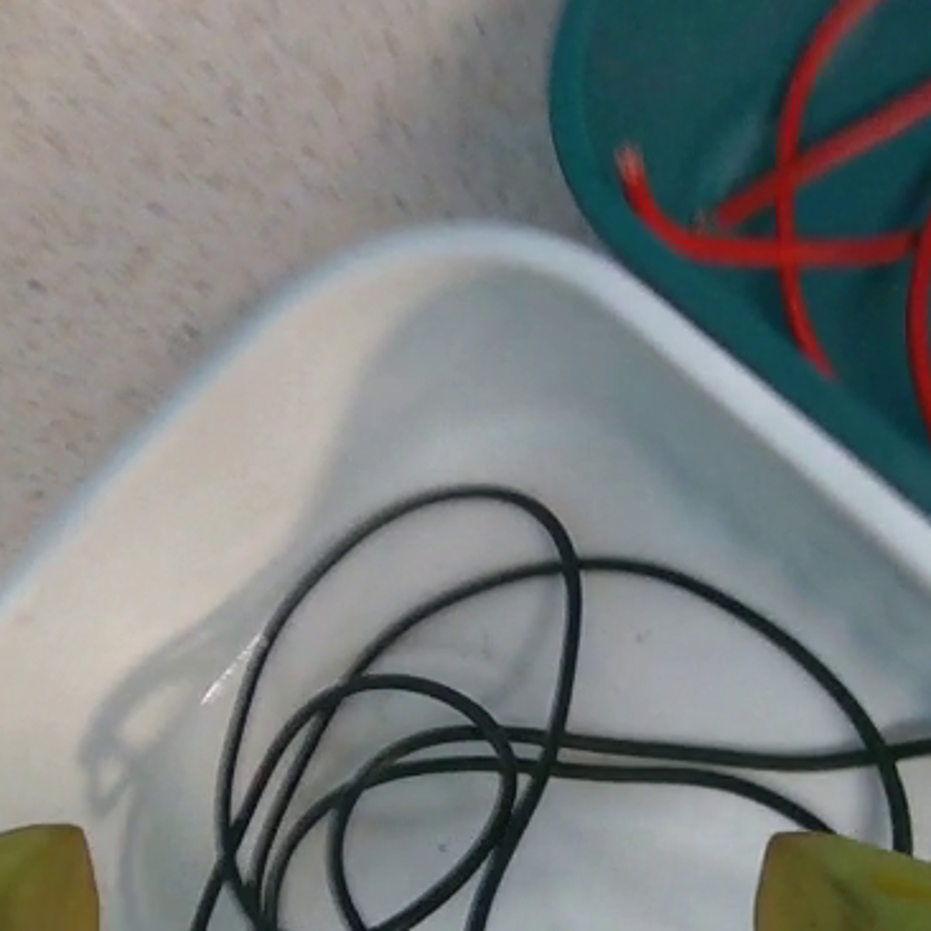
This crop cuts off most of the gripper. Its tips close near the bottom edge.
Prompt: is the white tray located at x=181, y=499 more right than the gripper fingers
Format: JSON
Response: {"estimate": false}

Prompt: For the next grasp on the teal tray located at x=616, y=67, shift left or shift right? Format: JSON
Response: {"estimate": "right"}

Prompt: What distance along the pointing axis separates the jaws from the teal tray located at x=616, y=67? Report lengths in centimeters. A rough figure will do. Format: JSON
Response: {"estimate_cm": 12}

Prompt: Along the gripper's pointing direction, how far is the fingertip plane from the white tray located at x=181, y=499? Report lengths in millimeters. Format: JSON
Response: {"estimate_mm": 102}

